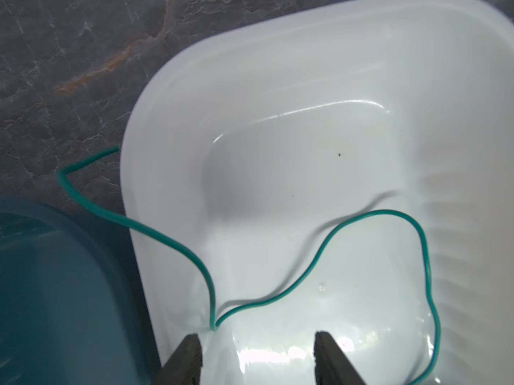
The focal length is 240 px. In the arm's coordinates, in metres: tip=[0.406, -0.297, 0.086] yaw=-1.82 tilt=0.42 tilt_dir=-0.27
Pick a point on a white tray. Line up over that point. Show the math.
White tray: at (331, 111)
Spot straight below the gripper: (249, 289)
Offset right in the image ≈ 0.050 m
Offset up in the image ≈ 0.105 m
Image right, in the arm's axes = (cos(yaw), sin(yaw)) = (cos(-1.82), sin(-1.82)) = (-0.247, -0.969)
Image up, in the arm's axes = (-sin(yaw), cos(yaw)) = (0.969, -0.247)
Move = offset right * image right + offset up * image up = 0.050 * (-0.247, -0.969) + 0.105 * (0.969, -0.247) = (0.089, -0.074) m
Target = tip + move = (0.406, -0.297) + (0.089, -0.074) = (0.495, -0.371) m
Length of the move = sqrt(0.089^2 + (-0.074)^2) = 0.116 m
Lined up before the move (within 0.02 m)? 0.116 >= 0.02, so no
